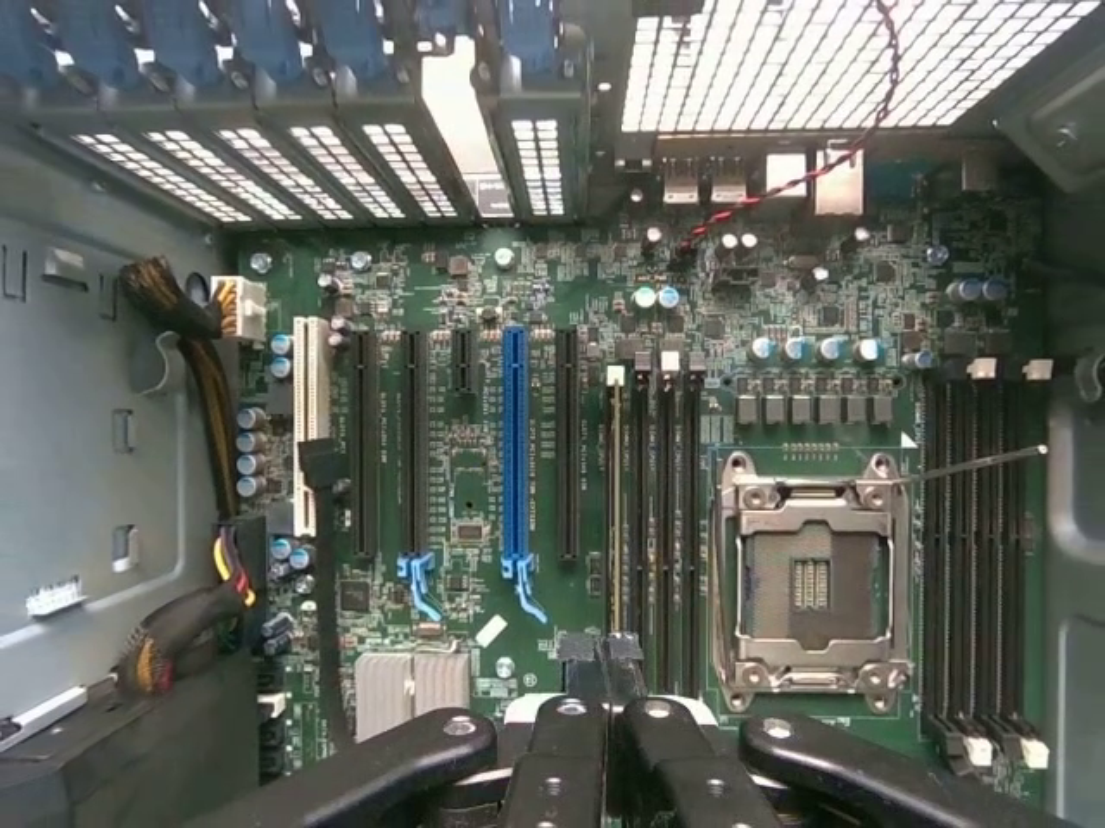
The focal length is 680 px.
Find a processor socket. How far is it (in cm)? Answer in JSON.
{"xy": [815, 578], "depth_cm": 26.8}
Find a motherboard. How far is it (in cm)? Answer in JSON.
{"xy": [468, 309], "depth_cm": 27.7}
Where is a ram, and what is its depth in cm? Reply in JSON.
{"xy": [615, 499], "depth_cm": 27.1}
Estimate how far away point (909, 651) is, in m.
0.267
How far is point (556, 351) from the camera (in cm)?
26.7
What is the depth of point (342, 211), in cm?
25.6
